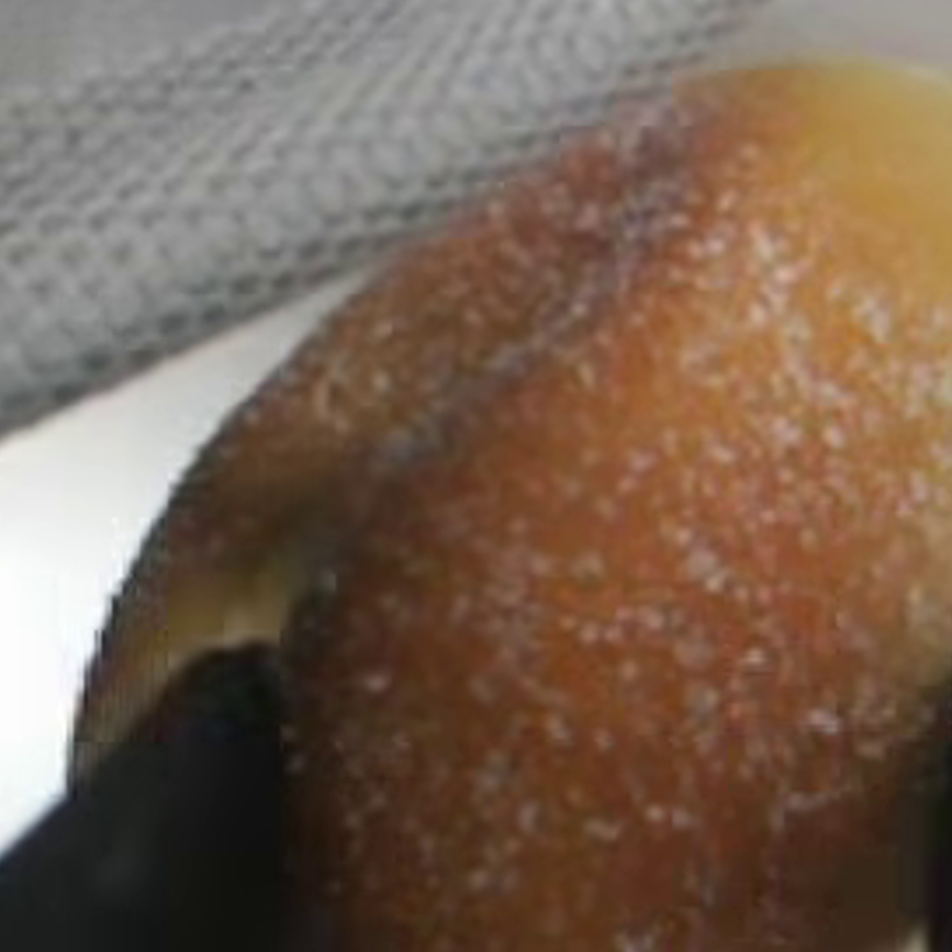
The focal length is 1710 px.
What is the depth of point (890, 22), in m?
0.15
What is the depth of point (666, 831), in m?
0.10
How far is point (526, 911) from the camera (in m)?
0.10
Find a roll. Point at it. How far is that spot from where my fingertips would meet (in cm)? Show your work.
Where the fingertips would meet: at (607, 758), depth ≈ 12.1 cm
Roll: at (652, 782), depth ≈ 10.0 cm
Ahead = object depth - fingertip depth = 10.0 - 12.1 = -2.1 cm
Right of the fingertips ≈ 0.3 cm
Down from the fingertips ≈ -0.3 cm
Straight-line distance = sqrt(ahead^2 + right^2 + down^2) = sqrt((-2.1)^2 + 0.3^2 + (-0.3)^2) = 2.1 cm
